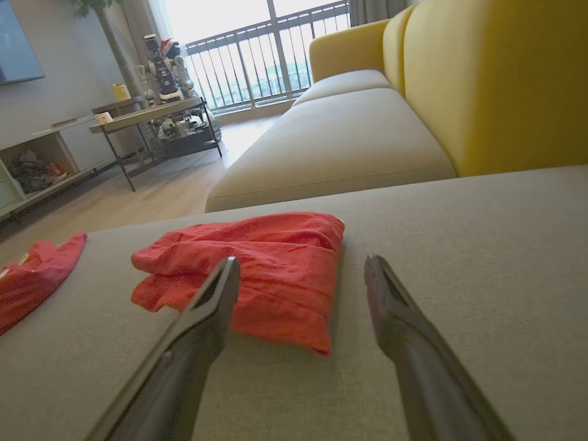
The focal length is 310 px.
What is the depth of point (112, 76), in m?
3.280
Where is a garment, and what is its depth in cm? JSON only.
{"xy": [283, 243], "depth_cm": 25.3}
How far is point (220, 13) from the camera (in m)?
3.627
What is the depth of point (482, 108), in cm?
53.3
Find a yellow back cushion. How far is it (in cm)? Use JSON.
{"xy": [548, 68], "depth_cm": 46.0}
